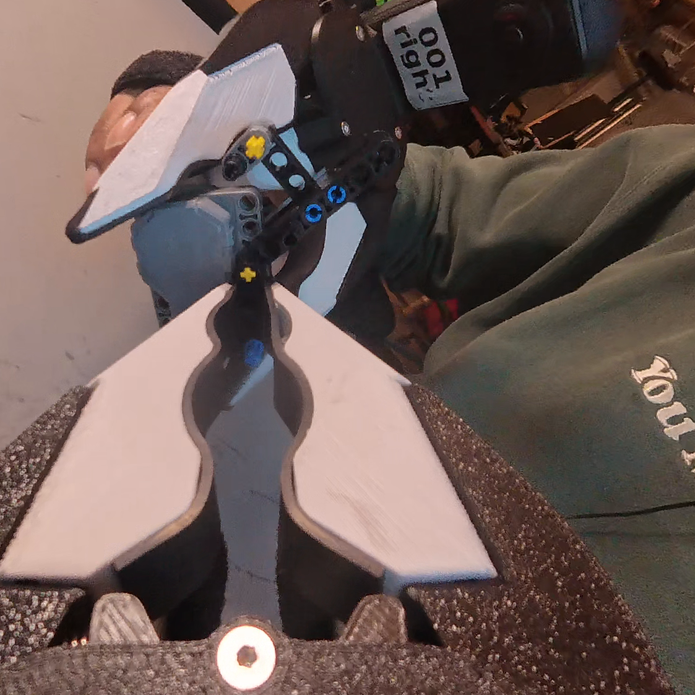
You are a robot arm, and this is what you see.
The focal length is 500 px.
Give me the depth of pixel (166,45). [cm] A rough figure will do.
roughly 42 centimeters
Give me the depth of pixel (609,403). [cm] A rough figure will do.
roughly 28 centimeters
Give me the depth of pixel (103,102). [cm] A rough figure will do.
roughly 30 centimeters
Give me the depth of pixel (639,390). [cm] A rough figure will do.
roughly 28 centimeters
